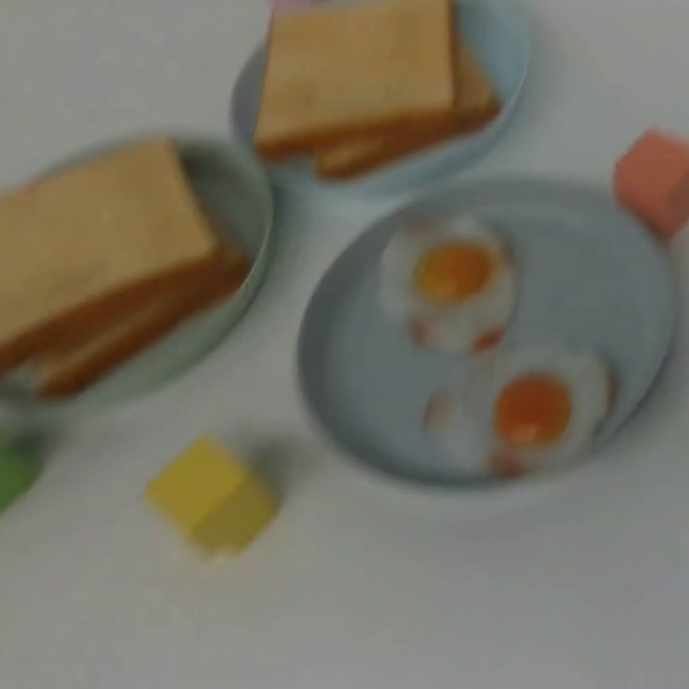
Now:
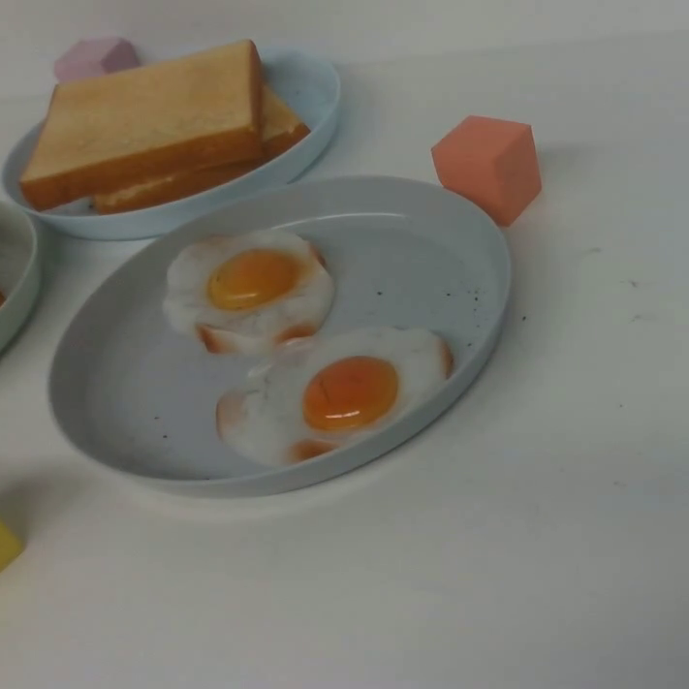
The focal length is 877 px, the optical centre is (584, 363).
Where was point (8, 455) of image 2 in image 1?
[261, 411]
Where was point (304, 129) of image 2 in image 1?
[496, 103]
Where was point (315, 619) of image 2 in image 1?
[503, 608]
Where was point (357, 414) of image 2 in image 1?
[539, 433]
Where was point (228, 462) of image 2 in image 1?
[435, 455]
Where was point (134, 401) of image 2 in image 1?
[358, 380]
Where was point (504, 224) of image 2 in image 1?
[667, 237]
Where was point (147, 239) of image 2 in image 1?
[361, 208]
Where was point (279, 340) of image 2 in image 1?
[474, 343]
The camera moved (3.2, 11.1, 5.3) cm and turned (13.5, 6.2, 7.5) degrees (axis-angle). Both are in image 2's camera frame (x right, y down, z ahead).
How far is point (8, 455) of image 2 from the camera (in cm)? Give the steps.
Match in image 1: (261, 411)
Lens distortion: small
Without the rotation = (261, 411) rotated by (-13.5, -6.2, -7.5) degrees = (153, 686)
Parallax in y = 686 - 455 = 231 px
Pixels from centre = 686 - 363 = 323 px
Depth = (focal length * move down - pixels from centre * move ahead) / parallax = (877 * 11.1 - 323 * 5.3) / 231 = (9734.7 - 1711.9) / 231 = 8022.8 / 231 = 34.7 cm
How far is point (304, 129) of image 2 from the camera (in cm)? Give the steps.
Match in image 1: (496, 103)
Lens distortion: small
Without the rotation = (496, 103) rotated by (-13.5, -6.2, -7.5) degrees = (384, 333)
Parallax in y = 333 - 129 = 204 px
Pixels from centre = 333 - 363 = -30 px
Depth = (focal length * move down - pixels from centre * move ahead) / parallax = (877 * 11.1 - (-30) * 5.3) / 204 = (9734.7 - (-159)) / 204 = 9893.7 / 204 = 48.5 cm
